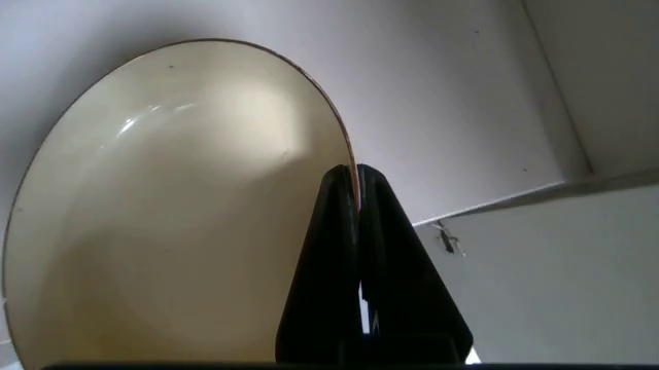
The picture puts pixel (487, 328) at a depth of 0.37 m.
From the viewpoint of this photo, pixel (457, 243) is 0.34 m away.
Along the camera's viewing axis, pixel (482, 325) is 0.37 m out.
